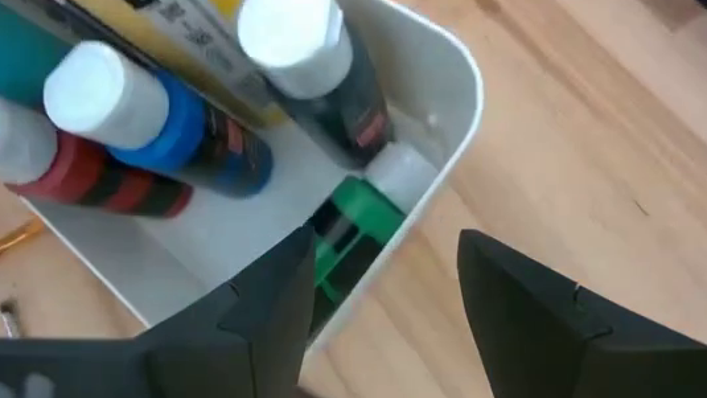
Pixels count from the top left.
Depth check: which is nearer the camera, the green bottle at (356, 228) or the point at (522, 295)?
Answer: Going with the point at (522, 295).
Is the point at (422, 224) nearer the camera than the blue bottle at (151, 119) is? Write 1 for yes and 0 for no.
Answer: 0
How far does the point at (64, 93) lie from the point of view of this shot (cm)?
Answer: 11.9 cm or so.
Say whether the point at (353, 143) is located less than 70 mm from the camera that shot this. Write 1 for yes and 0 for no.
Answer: 0
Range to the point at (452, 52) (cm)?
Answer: Its depth is about 12.2 cm.
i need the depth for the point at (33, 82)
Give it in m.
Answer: I'd say 0.145 m.
